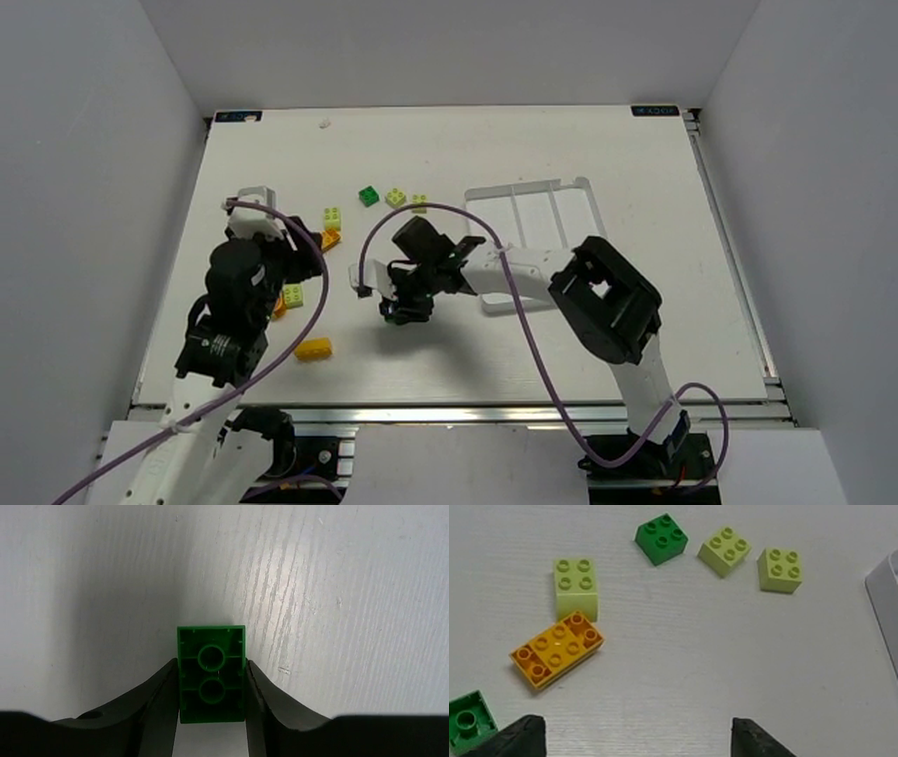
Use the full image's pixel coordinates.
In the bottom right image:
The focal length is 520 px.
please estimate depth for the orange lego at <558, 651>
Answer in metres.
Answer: 0.378 metres
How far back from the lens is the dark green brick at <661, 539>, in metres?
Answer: 0.434 metres
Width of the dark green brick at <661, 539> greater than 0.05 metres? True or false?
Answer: False
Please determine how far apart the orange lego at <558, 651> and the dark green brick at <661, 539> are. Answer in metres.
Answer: 0.133 metres
